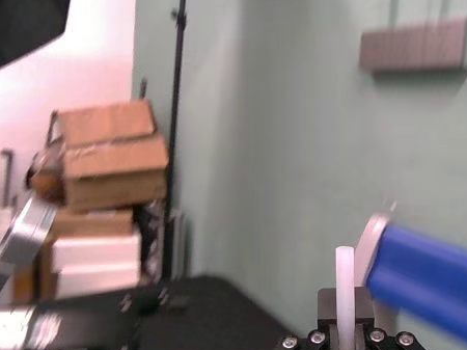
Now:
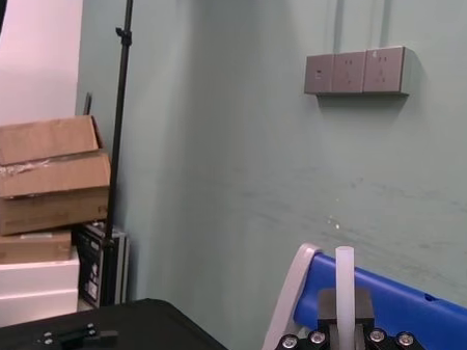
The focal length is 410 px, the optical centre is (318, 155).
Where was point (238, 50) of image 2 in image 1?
[289, 29]
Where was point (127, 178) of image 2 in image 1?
[182, 159]
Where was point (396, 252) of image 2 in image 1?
[457, 233]
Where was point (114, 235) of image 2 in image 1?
[172, 213]
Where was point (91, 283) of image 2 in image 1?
[152, 258]
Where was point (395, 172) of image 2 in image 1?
[456, 150]
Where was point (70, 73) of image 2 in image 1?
[126, 59]
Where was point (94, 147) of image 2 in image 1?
[151, 130]
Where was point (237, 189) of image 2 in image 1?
[289, 169]
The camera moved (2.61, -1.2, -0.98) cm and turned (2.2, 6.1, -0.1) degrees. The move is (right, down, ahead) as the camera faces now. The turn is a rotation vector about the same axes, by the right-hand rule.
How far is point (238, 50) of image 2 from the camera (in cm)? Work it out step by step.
Match in image 1: (289, 29)
Lens distortion: small
Without the rotation = (289, 29) rotated by (-2.2, -6.1, 0.1) degrees = (245, 44)
Shift in x = 245 − 238 = 7 px, too small to triangulate
Estimated depth ≈ 119.7 cm
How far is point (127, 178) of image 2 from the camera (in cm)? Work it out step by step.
Match in image 1: (182, 159)
Lens distortion: small
Without the rotation = (182, 159) rotated by (-2.2, -6.1, 0.1) degrees = (131, 175)
Shift in x = 131 − 127 = 4 px, too small to triangulate
Estimated depth ≈ 177.6 cm
